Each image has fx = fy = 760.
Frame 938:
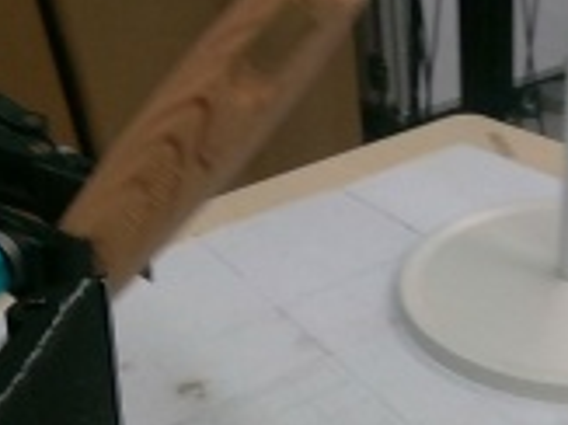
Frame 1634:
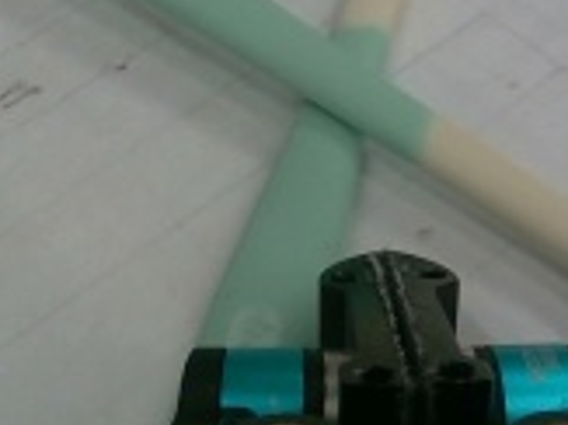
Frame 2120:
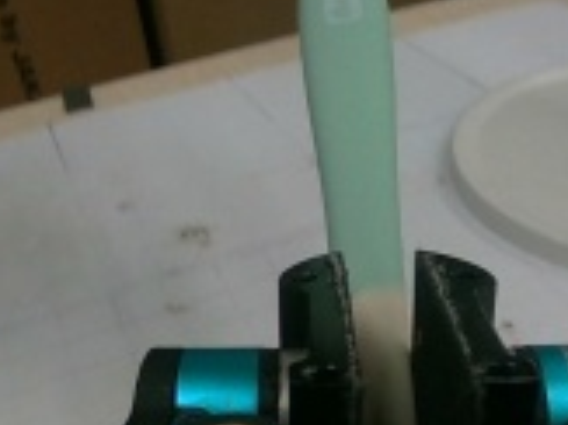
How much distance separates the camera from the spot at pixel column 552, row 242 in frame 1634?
0.118 meters.
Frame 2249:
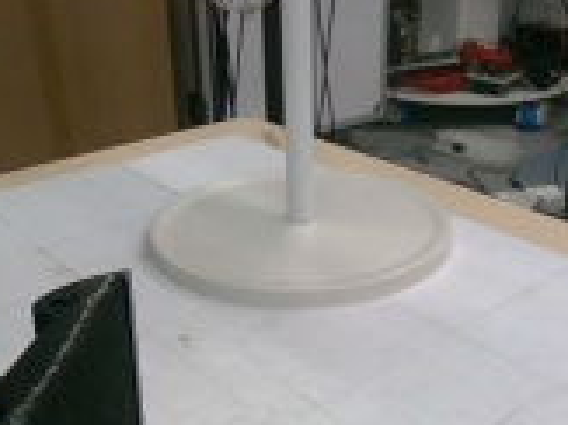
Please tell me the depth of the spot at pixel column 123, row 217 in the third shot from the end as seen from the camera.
0.131 meters.
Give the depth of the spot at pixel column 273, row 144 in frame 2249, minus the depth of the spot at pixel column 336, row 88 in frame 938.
-1.307 meters.
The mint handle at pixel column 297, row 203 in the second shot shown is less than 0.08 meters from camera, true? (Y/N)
N.
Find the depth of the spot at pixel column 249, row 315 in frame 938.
0.478 meters.
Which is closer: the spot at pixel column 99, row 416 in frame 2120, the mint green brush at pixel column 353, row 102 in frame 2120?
The mint green brush at pixel column 353, row 102 in frame 2120.
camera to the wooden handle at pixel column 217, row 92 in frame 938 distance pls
0.157 meters.
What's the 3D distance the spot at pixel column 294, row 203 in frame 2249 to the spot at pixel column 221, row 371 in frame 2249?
0.168 meters.
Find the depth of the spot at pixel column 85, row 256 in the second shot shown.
0.127 meters.
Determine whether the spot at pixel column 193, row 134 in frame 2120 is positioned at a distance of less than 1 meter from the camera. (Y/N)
Y.
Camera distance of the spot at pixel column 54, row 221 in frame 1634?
0.132 meters.
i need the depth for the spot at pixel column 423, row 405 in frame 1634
0.074 meters.
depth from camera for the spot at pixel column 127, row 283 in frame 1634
0.123 meters.
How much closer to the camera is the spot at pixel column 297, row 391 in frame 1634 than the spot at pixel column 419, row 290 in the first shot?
0.372 meters.
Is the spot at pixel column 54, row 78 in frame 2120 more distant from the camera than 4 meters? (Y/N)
N.
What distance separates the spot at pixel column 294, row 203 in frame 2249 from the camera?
0.522 meters.
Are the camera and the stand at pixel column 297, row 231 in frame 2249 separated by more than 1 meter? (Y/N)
N.
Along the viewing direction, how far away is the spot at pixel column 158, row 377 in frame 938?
0.433 meters.
